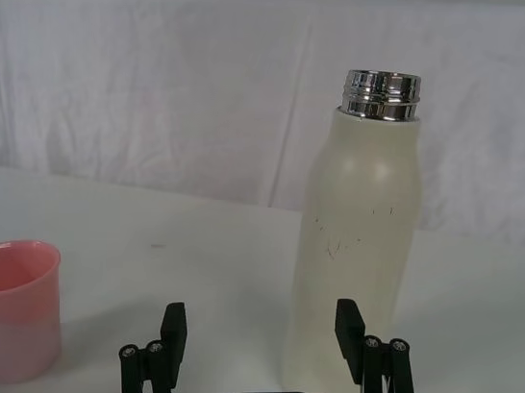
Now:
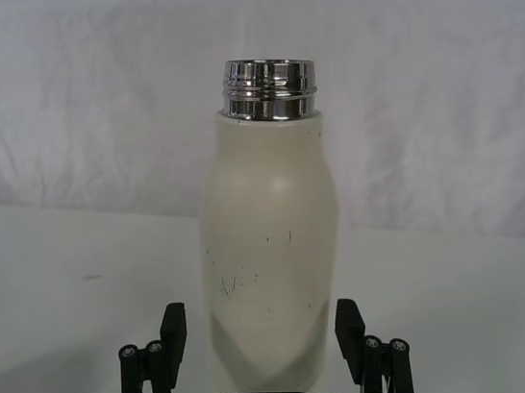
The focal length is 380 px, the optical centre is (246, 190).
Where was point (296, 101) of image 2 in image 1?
[404, 107]
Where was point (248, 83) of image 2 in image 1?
[367, 89]
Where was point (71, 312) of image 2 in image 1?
[143, 273]
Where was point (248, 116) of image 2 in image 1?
[363, 114]
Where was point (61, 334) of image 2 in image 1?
[137, 290]
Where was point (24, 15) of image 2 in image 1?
[101, 4]
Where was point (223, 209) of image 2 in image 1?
[335, 186]
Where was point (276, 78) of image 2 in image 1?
[391, 87]
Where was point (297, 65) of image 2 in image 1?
[409, 80]
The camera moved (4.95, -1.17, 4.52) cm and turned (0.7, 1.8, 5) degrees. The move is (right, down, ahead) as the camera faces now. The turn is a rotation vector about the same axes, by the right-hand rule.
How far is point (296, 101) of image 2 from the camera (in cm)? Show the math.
In image 1: (404, 107)
Lens distortion: small
Without the rotation = (404, 107) rotated by (-0.7, -1.8, -5) degrees = (382, 100)
Parallax in x = 382 − 296 = 86 px
Pixels from centre = 382 − 246 = 136 px
Depth = (focal length × move right − pixels from centre × move ahead) ÷ parallax = (380 × 4.95 − 136 × 4.52) ÷ 86 = (1881 − 614.72) ÷ 86 = 1266.28 ÷ 86 = 14.7 cm
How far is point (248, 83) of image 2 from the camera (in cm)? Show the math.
In image 1: (367, 89)
Lens distortion: small
Without the rotation = (367, 89) rotated by (-0.7, -1.8, -5) degrees = (345, 85)
Parallax in x = 345 − 248 = 97 px
Pixels from centre = 345 − 246 = 99 px
Depth = (focal length × move right − pixels from centre × move ahead) ÷ parallax = (380 × 4.95 − 99 × 4.52) ÷ 97 = (1881 − 447.48) ÷ 97 = 1433.52 ÷ 97 = 14.8 cm
